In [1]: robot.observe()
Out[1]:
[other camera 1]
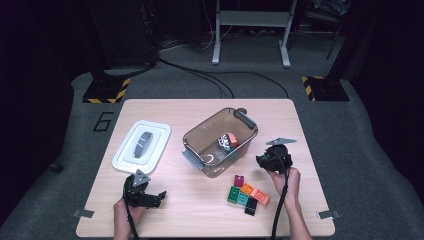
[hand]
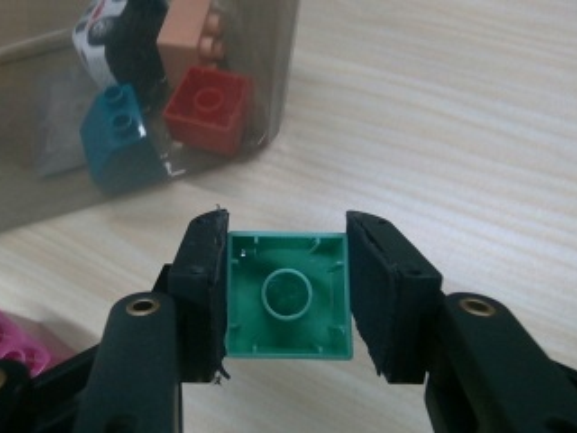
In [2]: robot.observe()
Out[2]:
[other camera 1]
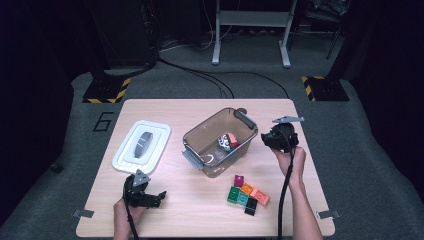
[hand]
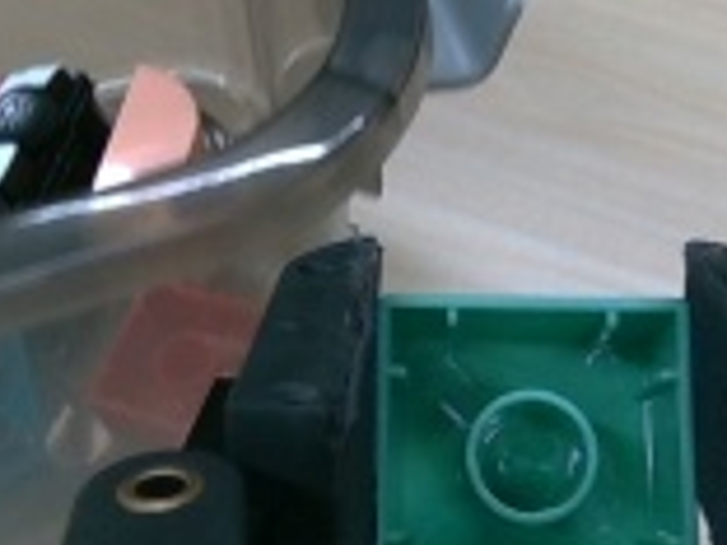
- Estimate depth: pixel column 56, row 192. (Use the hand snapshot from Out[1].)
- 18 cm
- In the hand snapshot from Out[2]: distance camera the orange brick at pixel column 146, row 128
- 24 cm
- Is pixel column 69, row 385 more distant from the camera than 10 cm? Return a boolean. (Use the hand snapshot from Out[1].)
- false
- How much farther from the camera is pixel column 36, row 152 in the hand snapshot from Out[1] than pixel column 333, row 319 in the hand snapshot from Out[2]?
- 10 cm
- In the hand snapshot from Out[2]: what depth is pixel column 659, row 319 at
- 10 cm
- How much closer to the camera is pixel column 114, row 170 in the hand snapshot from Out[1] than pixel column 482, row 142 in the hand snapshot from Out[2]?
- 11 cm
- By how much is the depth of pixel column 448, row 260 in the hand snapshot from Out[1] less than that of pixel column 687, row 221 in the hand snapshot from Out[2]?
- 9 cm
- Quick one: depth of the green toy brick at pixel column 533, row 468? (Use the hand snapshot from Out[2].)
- 10 cm
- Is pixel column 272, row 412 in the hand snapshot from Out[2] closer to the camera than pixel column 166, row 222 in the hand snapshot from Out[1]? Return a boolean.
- true
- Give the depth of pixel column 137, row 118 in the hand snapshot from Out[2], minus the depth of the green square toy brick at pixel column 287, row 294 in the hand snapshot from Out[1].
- 15 cm
